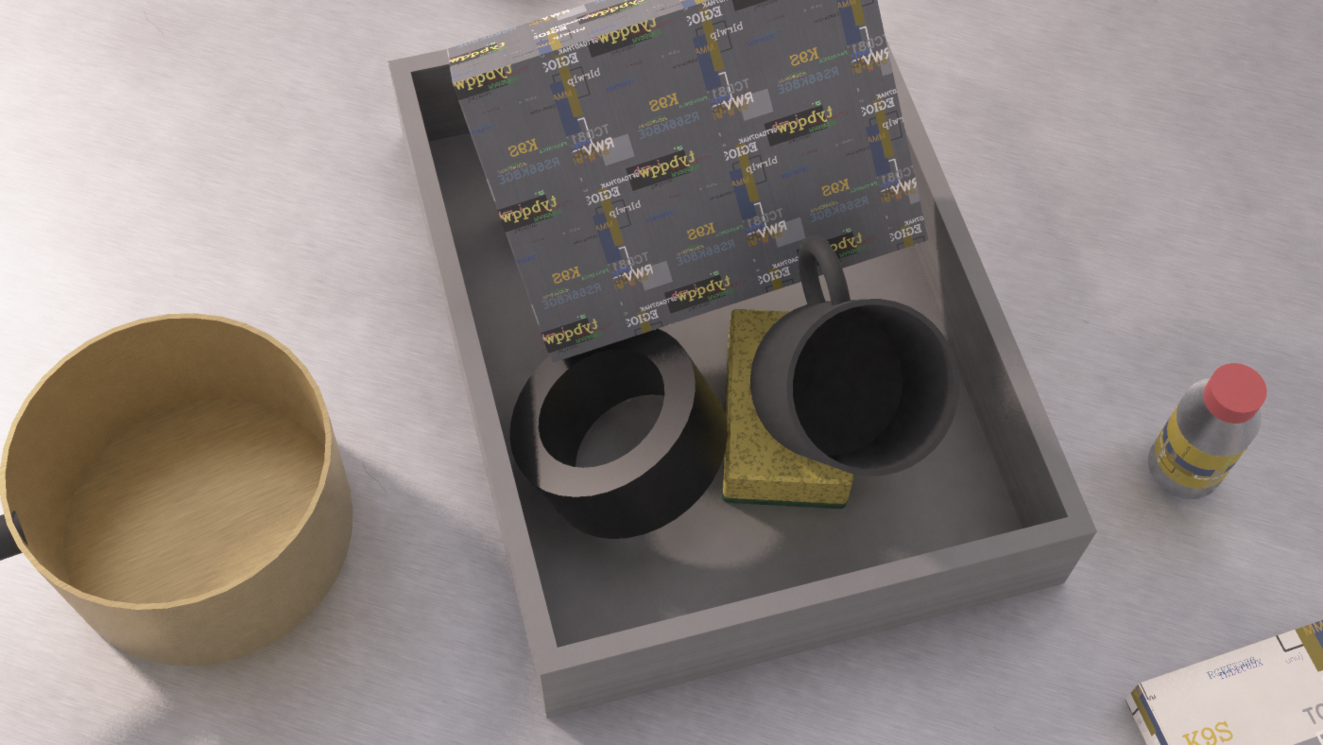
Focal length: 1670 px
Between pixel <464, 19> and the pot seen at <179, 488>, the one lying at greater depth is pixel <464, 19>.
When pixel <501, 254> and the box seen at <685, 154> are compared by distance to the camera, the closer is the box seen at <685, 154>.
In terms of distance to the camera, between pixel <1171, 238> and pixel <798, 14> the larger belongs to pixel <1171, 238>.
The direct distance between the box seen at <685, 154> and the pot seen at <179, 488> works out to 350 millimeters.
